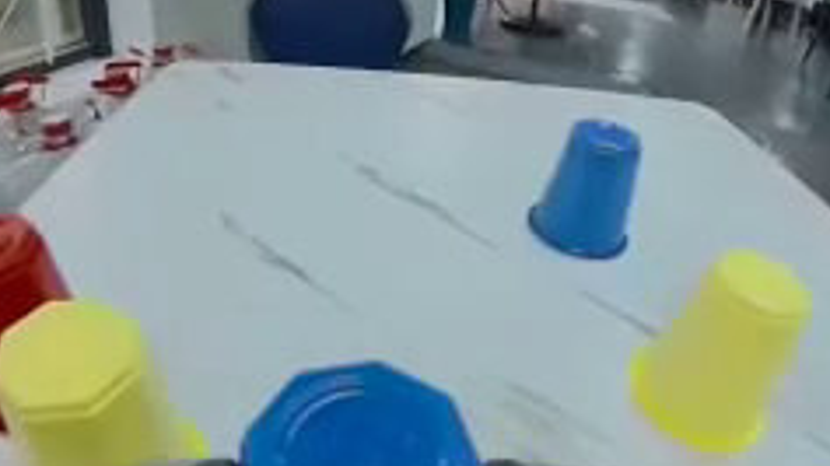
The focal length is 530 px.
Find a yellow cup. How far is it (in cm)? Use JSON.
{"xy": [705, 376], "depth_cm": 20.6}
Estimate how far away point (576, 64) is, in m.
2.637
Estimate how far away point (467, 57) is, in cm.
261.5
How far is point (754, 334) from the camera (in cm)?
19.0
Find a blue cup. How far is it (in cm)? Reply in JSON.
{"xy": [583, 215], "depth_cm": 32.7}
